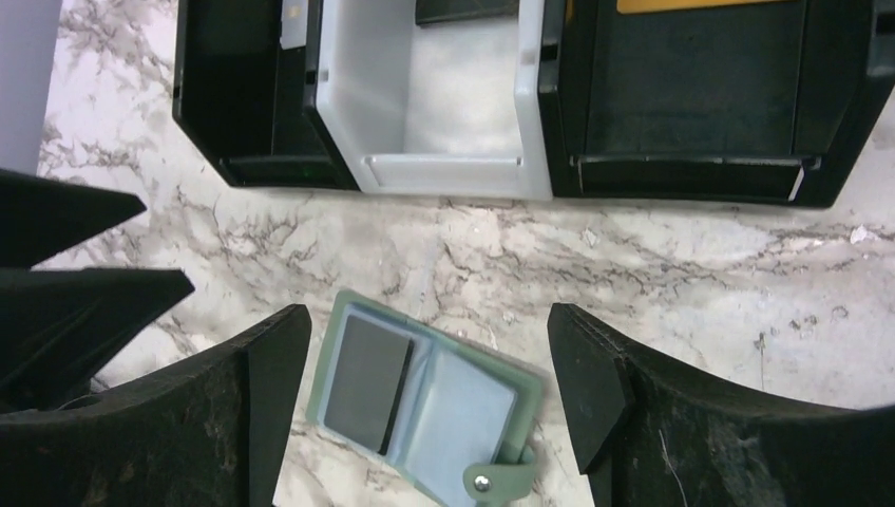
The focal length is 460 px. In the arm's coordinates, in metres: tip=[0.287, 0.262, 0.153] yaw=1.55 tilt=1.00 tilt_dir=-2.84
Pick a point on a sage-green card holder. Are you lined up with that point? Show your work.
Sage-green card holder: pixel (426, 404)
Going straight down, the gripper lands at: (539, 295)
Gap right in the picture ≈ -0.074 m
Gap up in the picture ≈ -0.071 m
Picture right, in the arm's axes = (cos(yaw), sin(yaw)) = (cos(1.55), sin(1.55)) = (0.021, 1.000)
Picture up, in the arm's axes = (-sin(yaw), cos(yaw)) = (-1.000, 0.021)
Move = gap right × picture right + gap up × picture up = -0.074 × (0.021, 1.000) + (-0.071) × (-1.000, 0.021) = (0.069, -0.075) m
Target = tip + move = (0.287, 0.262) + (0.069, -0.075) = (0.356, 0.187) m
Distance to move = √(0.069² + (-0.075)²) = 0.102 m
Lined up (within 0.02 m)? 0.102 ≥ 0.02, so no
